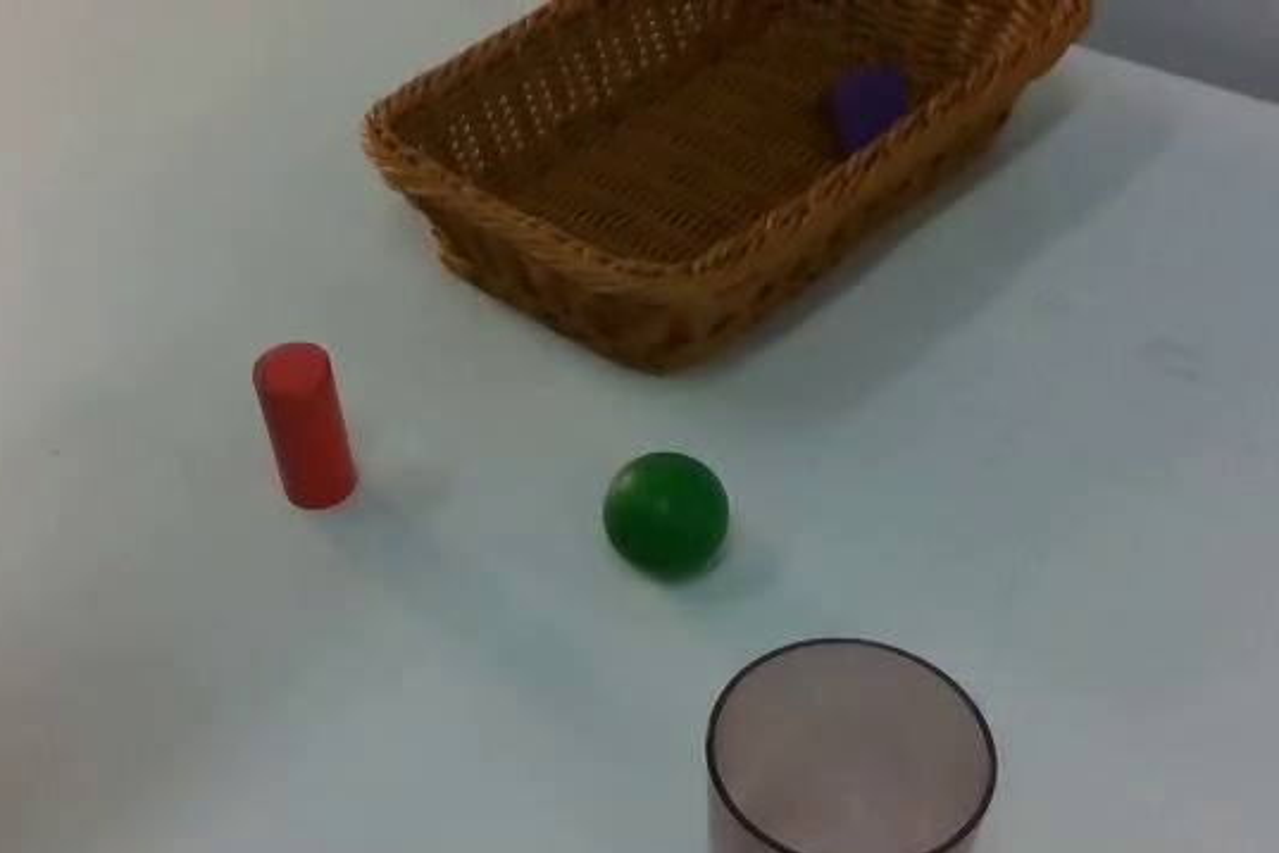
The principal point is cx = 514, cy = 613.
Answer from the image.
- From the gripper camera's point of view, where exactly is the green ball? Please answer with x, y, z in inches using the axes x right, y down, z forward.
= (2.1, -1.5, 19.6)
